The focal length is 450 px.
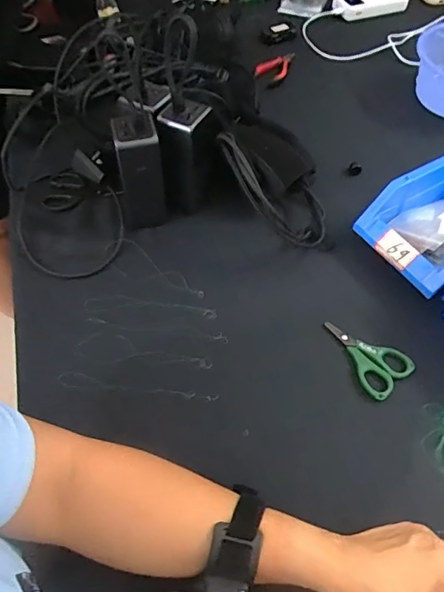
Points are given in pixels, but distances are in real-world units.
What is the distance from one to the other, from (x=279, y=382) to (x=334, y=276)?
14.9 cm

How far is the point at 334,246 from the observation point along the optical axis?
0.57m

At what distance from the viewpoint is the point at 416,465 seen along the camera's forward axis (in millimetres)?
416

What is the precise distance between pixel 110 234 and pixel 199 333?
0.18 meters

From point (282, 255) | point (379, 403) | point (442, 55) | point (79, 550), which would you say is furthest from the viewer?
point (442, 55)

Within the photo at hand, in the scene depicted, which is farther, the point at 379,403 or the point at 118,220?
the point at 118,220

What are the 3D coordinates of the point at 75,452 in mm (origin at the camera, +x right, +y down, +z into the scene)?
(-114, 122, 350)

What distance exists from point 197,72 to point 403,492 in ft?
1.82

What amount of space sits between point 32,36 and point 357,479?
3.126 ft

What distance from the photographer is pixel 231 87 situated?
2.151 ft

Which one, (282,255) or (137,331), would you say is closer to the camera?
(137,331)

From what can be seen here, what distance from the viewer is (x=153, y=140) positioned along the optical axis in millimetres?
489

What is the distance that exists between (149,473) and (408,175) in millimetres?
426

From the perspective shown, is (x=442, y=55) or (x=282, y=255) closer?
(x=282, y=255)

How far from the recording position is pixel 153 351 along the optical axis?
481 millimetres

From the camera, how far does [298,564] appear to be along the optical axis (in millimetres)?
323

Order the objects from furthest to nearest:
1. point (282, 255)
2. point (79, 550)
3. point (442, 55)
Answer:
point (442, 55) → point (282, 255) → point (79, 550)

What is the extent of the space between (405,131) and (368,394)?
0.50 m

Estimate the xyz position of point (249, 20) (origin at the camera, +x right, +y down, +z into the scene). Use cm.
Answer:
(4.7, -48.4, 79.2)

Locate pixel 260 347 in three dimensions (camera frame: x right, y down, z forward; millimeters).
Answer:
(41, 55, 484)

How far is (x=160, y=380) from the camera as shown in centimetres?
46.2

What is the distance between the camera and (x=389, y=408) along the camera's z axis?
0.45m

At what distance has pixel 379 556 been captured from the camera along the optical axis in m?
0.32
